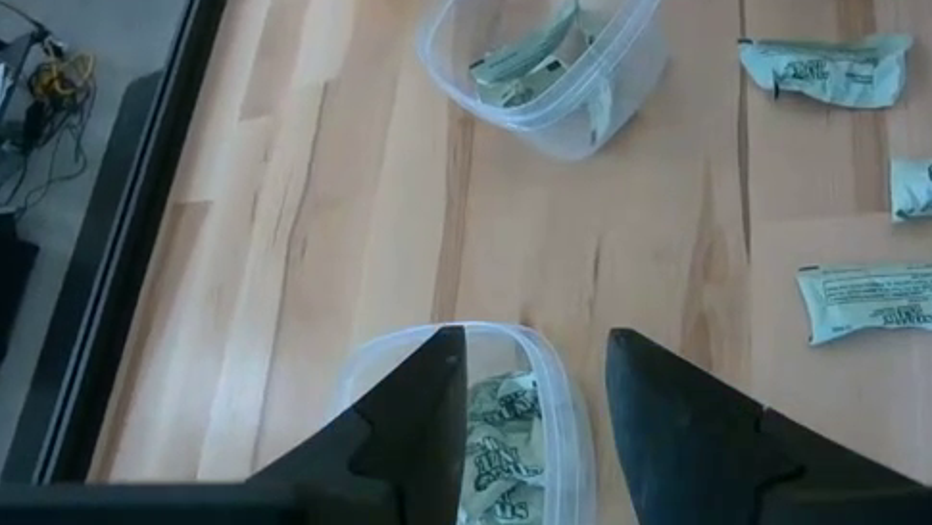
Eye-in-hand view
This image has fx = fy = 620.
Do you know how wide the pale green-and-white paper wrapper at pixel [850, 75] is?
Around 0.021 m.
